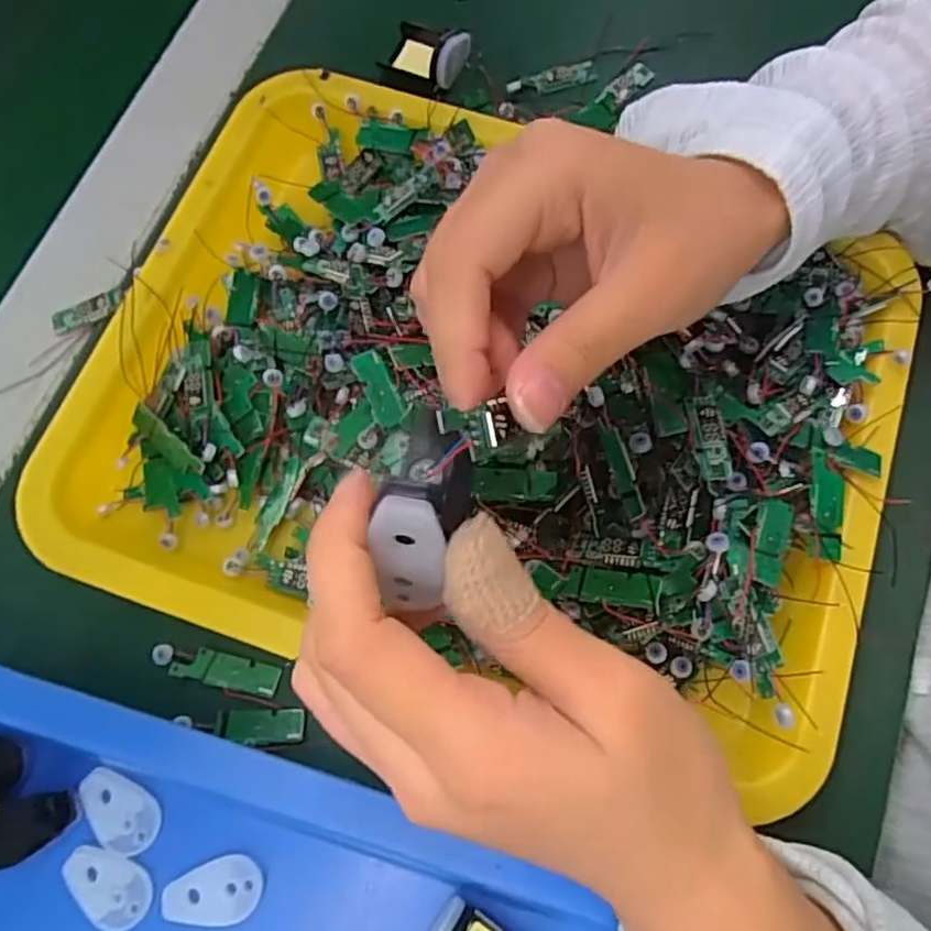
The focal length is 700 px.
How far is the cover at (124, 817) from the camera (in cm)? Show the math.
Edges: (78, 786), (156, 837)
Physical span: about 3.5 cm
Span in pixels = sqrt((156 - 78)^2 + (837 - 786)^2) = 93 px
Depth = focal length * physical span / span in pixels = 700 * 3.5 / 93 = 26.3 cm
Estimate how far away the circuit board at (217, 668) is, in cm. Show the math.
Edges: (151, 653), (279, 686)
Physical span: about 5.4 cm
Span in pixels = sqrt((279 - 151)^2 + (686 - 653)^2) = 132 px
Depth = focal length * physical span / span in pixels = 700 * 5.4 / 132 = 28.6 cm
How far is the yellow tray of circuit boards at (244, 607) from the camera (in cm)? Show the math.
Edges: (44, 431), (846, 715)
Physical span: about 36.1 cm
Span in pixels = sqrt((846 - 44)^2 + (715 - 431)^2) = 851 px
Depth = focal length * physical span / span in pixels = 700 * 36.1 / 851 = 29.7 cm
